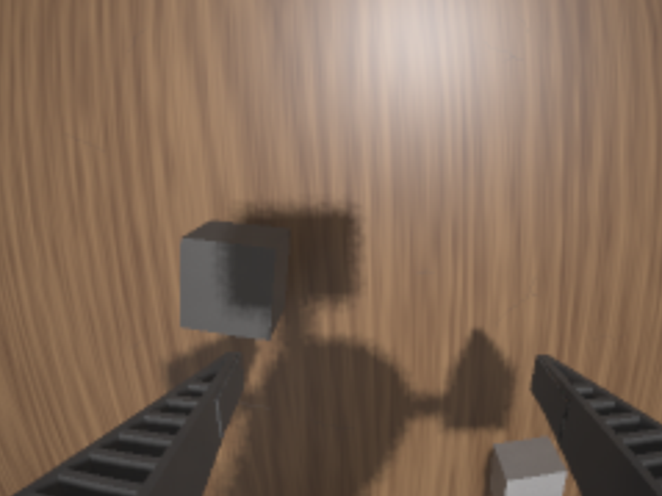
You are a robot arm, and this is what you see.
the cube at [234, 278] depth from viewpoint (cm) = 16.4
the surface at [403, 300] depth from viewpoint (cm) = 19.7
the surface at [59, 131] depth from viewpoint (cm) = 19.0
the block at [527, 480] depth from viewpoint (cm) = 18.4
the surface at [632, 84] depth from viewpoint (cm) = 16.9
